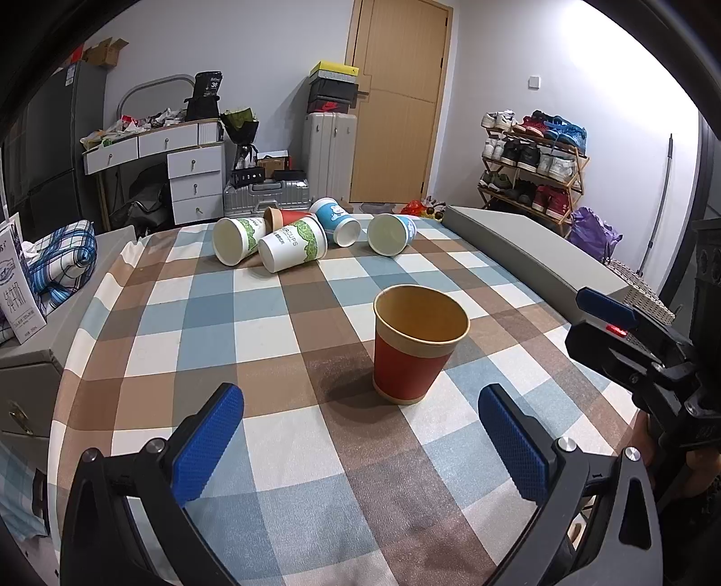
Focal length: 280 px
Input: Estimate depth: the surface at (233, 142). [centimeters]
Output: About 149.1 cm from the camera.
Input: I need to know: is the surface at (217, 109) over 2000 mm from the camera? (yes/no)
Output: No.
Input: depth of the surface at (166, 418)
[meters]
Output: About 0.173 m.
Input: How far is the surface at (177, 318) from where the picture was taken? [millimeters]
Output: 273 mm or so.
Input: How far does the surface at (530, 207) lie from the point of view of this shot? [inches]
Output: I'd estimate 49.1 in.
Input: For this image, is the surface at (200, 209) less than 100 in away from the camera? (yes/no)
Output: Yes.
